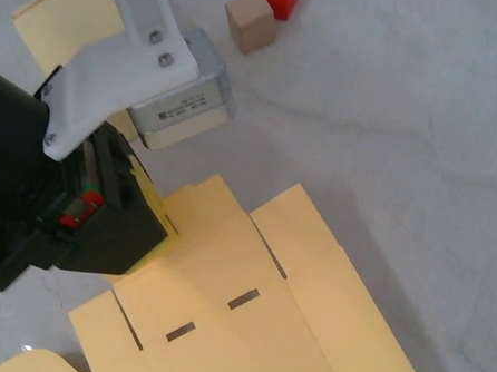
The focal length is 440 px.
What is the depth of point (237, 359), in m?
0.264
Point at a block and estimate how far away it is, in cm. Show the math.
Position in the image: (250, 13)
Edge pixels: (230, 32), (272, 11)
Size in the image = sqrt((272 - 230)^2 + (32 - 11)^2) = 47 px
Actual size: about 3.7 cm
Distance = focal length * actual size / size in the image = 440 * 3.7 / 47 = 34.6 cm
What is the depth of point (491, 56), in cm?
31.8
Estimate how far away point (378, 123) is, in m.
0.318
